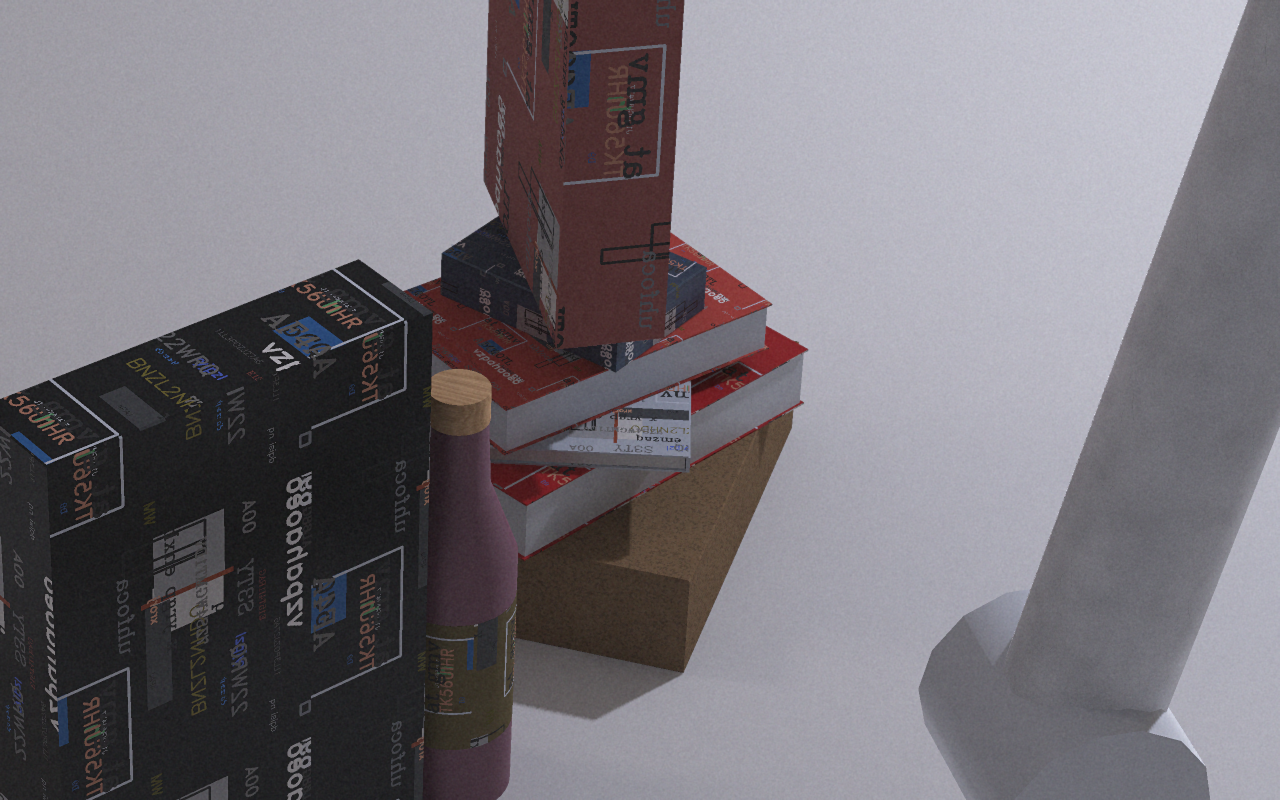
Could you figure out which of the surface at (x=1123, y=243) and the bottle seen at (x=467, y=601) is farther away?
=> The surface at (x=1123, y=243)
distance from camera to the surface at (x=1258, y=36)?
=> 1.61 meters
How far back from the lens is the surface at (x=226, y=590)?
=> 1.77 meters
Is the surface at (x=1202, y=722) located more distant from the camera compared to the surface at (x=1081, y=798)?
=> Yes
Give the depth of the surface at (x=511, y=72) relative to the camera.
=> 2.04 meters
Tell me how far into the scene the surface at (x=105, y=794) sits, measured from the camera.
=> 1.78 meters
